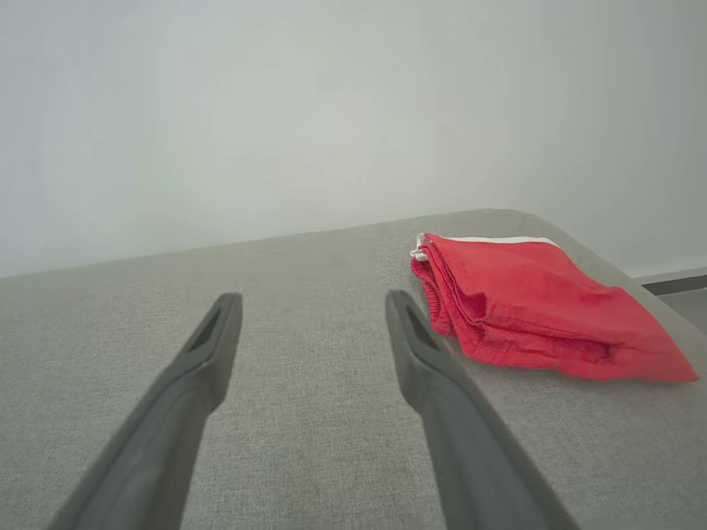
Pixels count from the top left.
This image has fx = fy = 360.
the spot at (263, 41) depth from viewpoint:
20.6 inches
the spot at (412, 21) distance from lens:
21.2 inches
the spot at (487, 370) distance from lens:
10.4 inches
